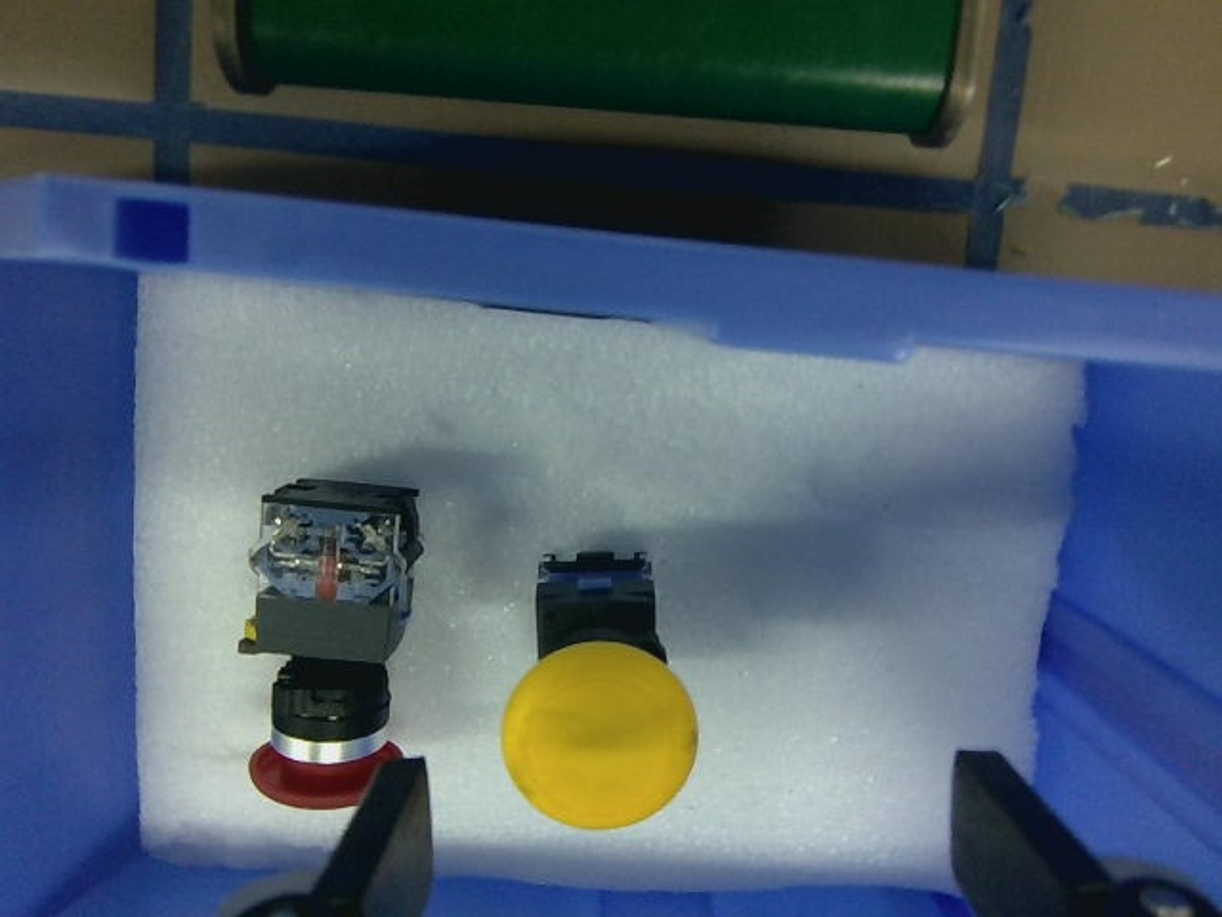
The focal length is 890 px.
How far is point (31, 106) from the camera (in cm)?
24.8
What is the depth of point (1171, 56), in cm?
25.7
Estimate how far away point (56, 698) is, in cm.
22.3
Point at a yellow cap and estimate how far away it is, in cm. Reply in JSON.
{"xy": [600, 721], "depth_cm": 17.6}
